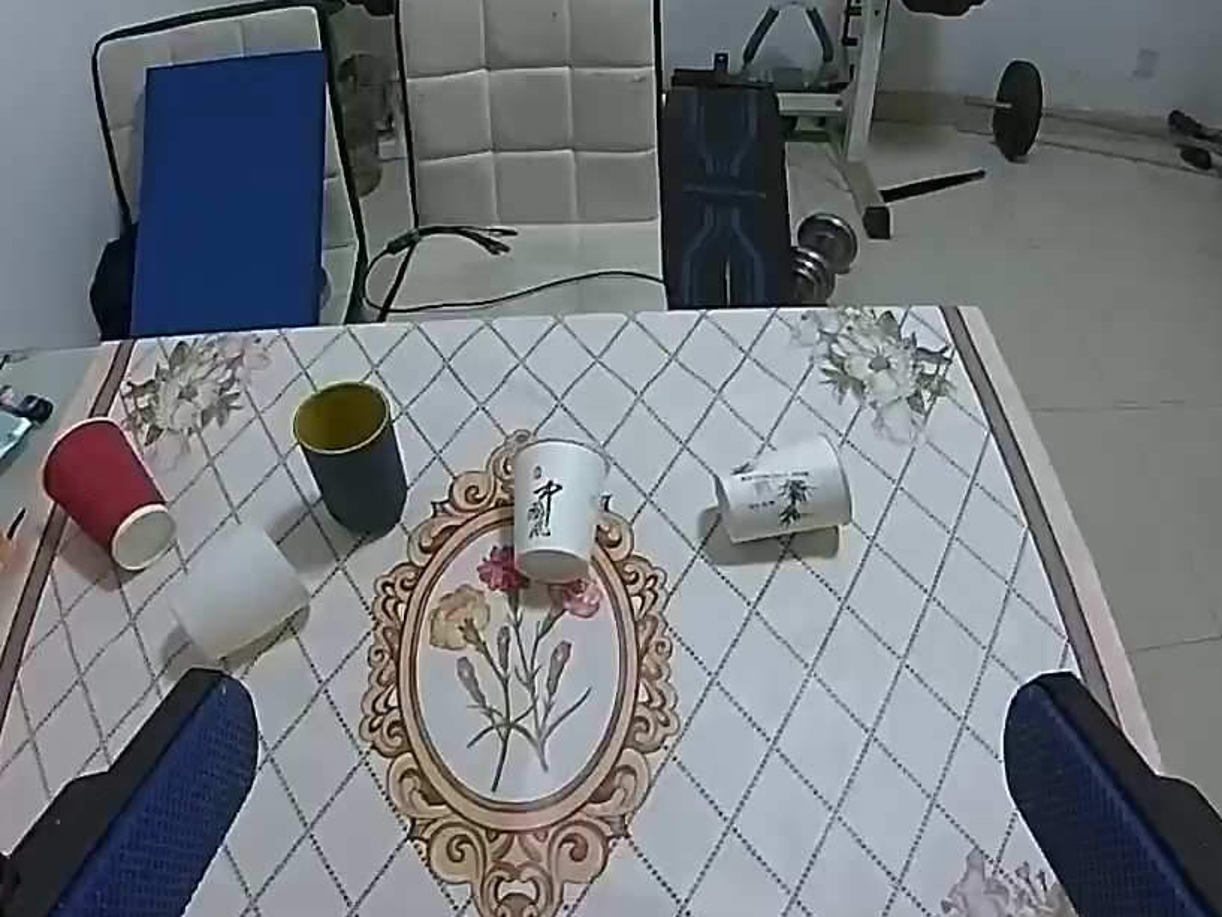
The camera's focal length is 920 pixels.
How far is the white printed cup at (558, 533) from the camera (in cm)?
66.6
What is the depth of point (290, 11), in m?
1.25
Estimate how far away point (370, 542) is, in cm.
69.3
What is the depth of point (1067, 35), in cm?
250.4
